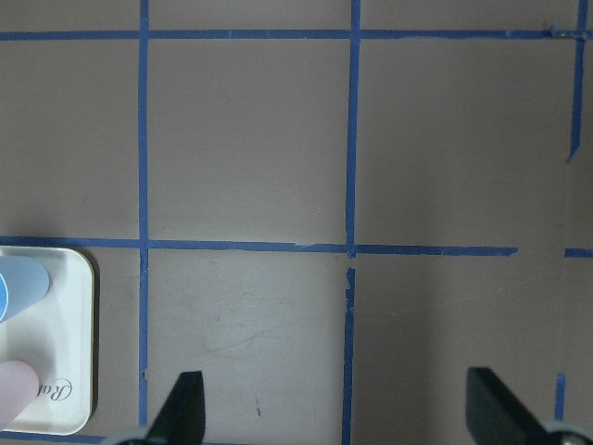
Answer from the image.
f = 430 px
Lateral offset direction of the cup @ (23,275) relative to the TCP: left or right? Tell me briefly.
Answer:
Left, as far as I can tell.
How far ahead of the fingertips, along the approach axis, is the cup @ (23,275)? Tell me briefly.
Answer:
29.7 cm from the fingertips.
